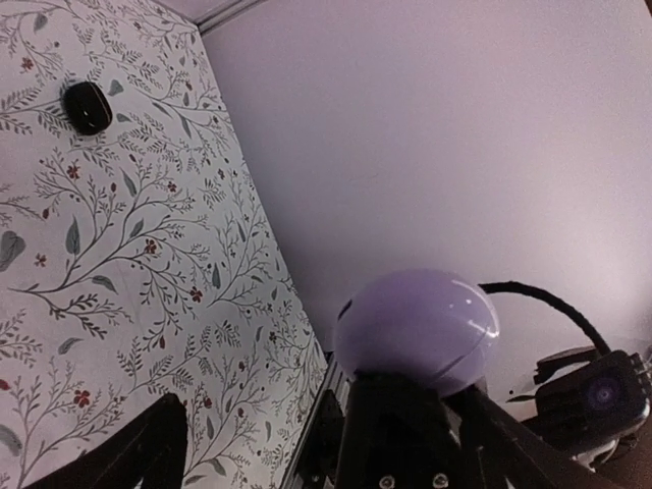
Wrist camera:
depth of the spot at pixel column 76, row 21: 26.1 cm
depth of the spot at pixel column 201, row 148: 45.9 cm
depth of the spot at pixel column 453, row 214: 58.7 cm
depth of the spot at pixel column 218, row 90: 56.7 cm
